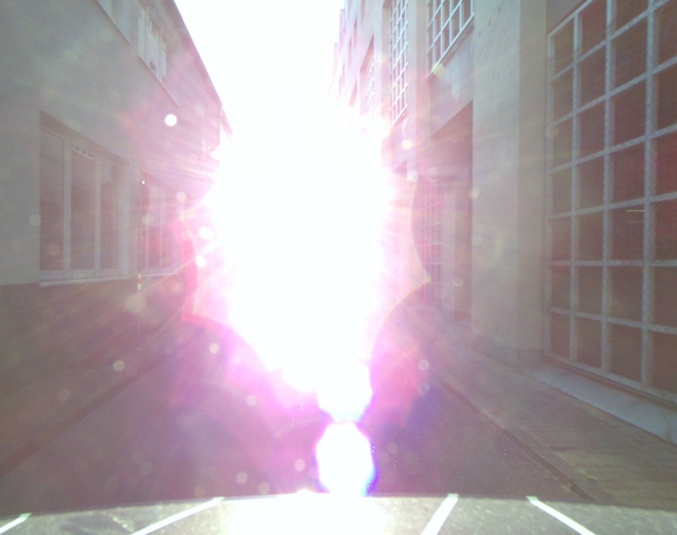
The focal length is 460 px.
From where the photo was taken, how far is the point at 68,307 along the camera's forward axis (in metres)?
5.75

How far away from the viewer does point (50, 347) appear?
5.34 metres

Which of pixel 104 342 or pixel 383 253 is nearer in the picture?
pixel 104 342

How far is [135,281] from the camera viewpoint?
8.09 m

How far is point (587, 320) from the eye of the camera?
5.61m

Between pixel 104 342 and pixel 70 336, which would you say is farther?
pixel 104 342

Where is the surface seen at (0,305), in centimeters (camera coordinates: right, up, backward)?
(-347, -39, -437)

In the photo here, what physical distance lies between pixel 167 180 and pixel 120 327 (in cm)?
396

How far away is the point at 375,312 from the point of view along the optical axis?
1455cm

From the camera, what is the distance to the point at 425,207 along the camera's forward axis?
15.3 metres

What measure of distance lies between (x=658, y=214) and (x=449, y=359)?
3992 millimetres

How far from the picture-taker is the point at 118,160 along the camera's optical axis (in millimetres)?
7246

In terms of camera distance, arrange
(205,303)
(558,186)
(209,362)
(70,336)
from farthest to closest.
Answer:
(205,303) → (209,362) → (558,186) → (70,336)

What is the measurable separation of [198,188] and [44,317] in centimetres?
876

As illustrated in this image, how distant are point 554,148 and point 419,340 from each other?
14.9ft

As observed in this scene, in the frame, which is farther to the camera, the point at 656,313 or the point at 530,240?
the point at 530,240

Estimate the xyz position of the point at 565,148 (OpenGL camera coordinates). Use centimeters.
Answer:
(294, 157, -631)

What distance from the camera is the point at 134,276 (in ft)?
26.6

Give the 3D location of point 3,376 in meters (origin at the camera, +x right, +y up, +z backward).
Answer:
(-3.48, -1.12, -4.42)

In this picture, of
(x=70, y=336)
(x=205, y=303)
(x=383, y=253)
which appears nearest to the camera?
(x=70, y=336)

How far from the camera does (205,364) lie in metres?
7.38

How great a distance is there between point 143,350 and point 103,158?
337 centimetres

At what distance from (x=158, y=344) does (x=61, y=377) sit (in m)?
2.95
